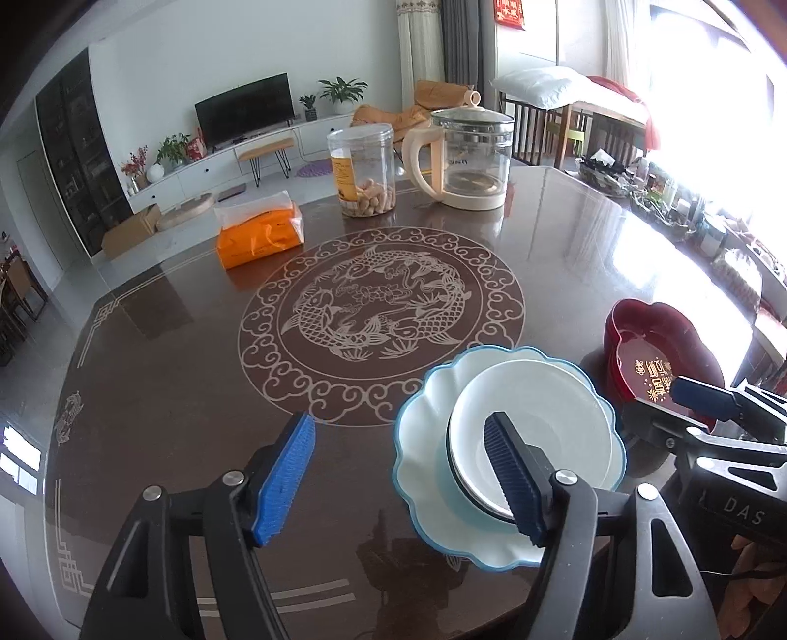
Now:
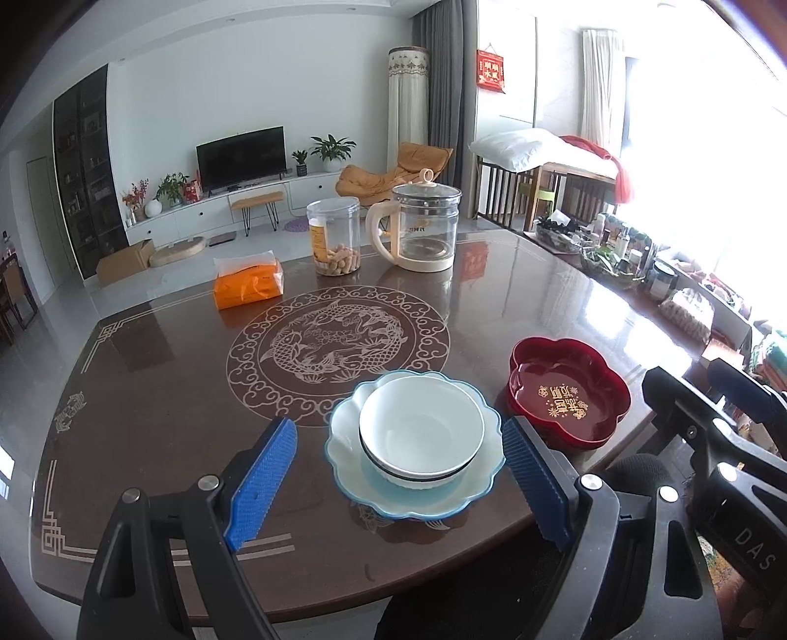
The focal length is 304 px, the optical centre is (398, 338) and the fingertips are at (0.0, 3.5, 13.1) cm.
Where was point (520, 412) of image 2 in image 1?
[628, 397]
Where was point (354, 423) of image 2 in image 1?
[430, 432]
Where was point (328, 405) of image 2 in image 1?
[380, 393]
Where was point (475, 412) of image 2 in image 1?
[597, 409]
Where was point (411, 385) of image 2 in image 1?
[513, 374]
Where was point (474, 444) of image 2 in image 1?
[600, 459]
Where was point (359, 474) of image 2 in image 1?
[443, 510]
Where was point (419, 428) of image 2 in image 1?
[526, 436]
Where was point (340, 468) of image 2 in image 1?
[418, 505]
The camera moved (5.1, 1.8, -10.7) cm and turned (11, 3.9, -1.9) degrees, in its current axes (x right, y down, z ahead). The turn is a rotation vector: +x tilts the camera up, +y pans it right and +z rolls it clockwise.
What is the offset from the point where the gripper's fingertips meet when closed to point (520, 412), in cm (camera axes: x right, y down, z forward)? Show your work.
Match in image 1: (628, 397)
Lens distortion: too large to triangulate
Depth by eye ≈ 30.6 cm
Right of the camera ≈ 13.3 cm
Down from the camera ≈ 8.0 cm
Offset = (right, down, depth) - fingertips = (13.3, 8.0, 30.6) - (0.0, 3.5, 13.1) = (13.3, 4.5, 17.5) cm
Would closing now pinch that exact spot? no
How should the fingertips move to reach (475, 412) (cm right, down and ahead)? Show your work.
Match in image 1: (597, 409)
Lens distortion: too large to triangulate
Depth by eye ≈ 27.6 cm
Right of the camera ≈ 7.4 cm
Down from the camera ≈ 7.0 cm
Offset = (right, down, depth) - fingertips = (7.4, 7.0, 27.6) - (0.0, 3.5, 13.1) = (7.4, 3.5, 14.5) cm
Would closing now pinch that exact spot? no
